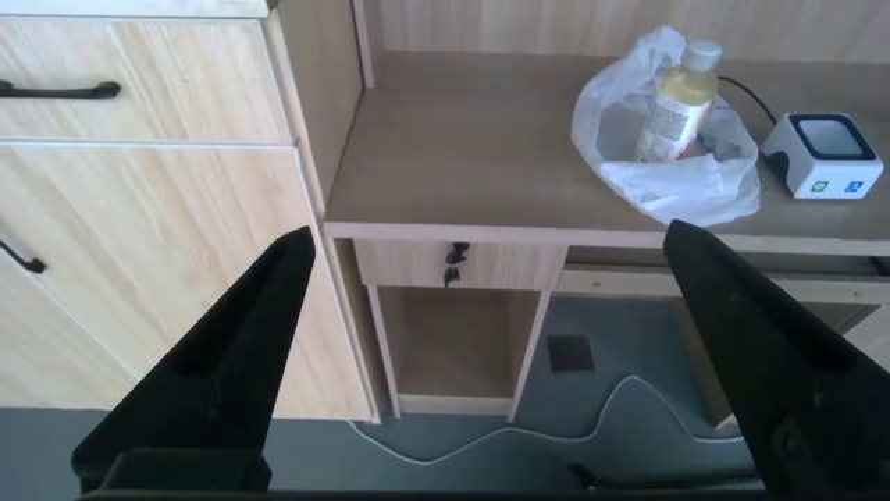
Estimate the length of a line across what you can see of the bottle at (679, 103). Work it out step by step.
Actual size ≈ 6.4 cm
Endpoints: (657, 94), (706, 115)
Apparent size = √((706 − 657)² + (115 − 94)²) = 53 px
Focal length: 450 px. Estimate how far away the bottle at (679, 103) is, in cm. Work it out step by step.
Depth = focal length × actual size / apparent size = 450 × 6.4 / 53 = 54.3 cm
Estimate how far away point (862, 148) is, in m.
0.590
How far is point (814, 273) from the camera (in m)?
0.660
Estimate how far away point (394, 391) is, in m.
0.973
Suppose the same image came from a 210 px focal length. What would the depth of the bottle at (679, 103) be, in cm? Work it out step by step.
Depth = focal length × actual size / apparent size = 210 × 6.4 / 53 = 25.4 cm
